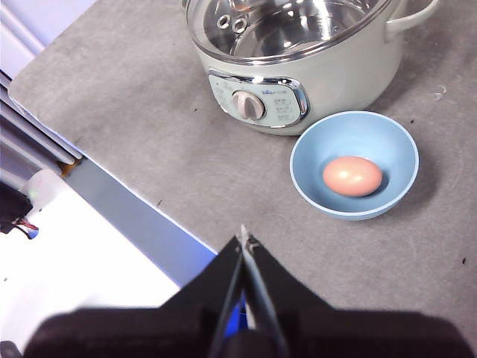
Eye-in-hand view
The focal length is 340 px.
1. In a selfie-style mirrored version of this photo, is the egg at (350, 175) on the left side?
yes
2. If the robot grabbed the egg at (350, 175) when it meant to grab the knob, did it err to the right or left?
right
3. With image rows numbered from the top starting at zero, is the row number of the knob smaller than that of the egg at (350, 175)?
yes
